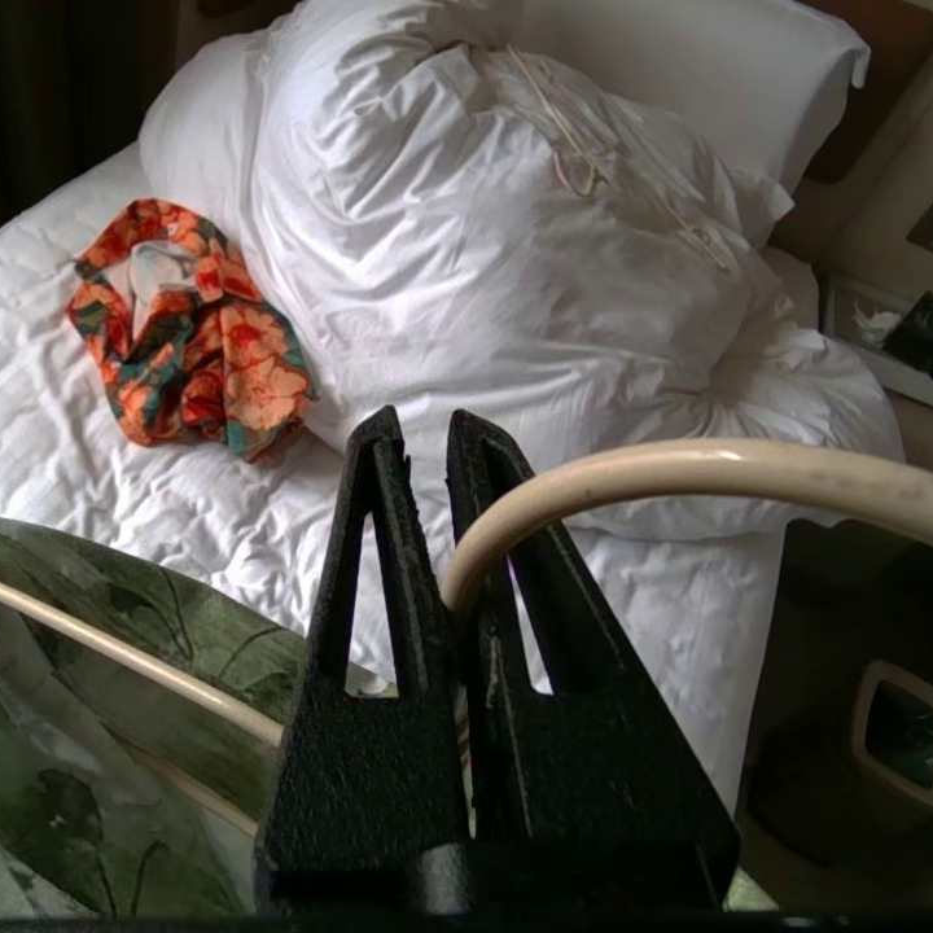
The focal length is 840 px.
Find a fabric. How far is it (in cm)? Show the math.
Location: (193, 347)
Endpoints: (106, 393), (257, 290)
Size in the image = sqrt((257 - 106)^2 + (393 - 290)^2) = 183 px
True size: about 22.9 cm
Distance from the camera = focal length * true size / size in the image = 840 * 22.9 / 183 = 105.1 cm
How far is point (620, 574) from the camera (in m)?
1.01
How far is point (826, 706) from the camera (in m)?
1.40
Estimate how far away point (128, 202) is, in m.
1.26
